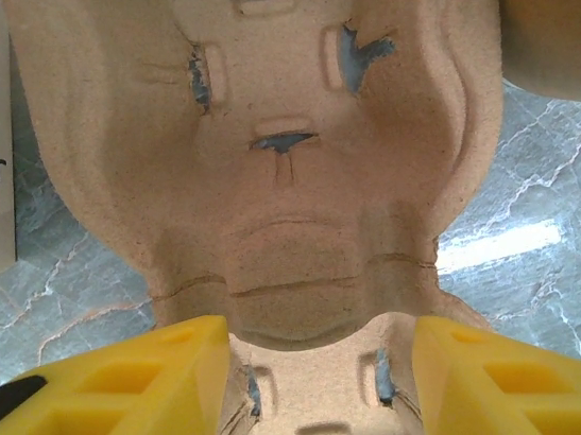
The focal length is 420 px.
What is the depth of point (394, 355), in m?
0.141
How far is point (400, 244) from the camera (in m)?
0.102
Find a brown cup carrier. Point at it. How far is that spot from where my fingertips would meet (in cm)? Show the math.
Where the fingertips would meet: pixel (319, 335), depth ≈ 9.4 cm
Brown cup carrier: pixel (267, 103), depth ≈ 13.4 cm
Forward = object depth - fingertip depth = 13.4 - 9.4 = 4.0 cm
Right of the fingertips ≈ -1.6 cm
Down from the fingertips ≈ -6.0 cm
Distance = √(forward² + right² + down²) = √(4.0² + (-1.6)² + (-6.0)²) = 7.4 cm
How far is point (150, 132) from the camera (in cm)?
10.9
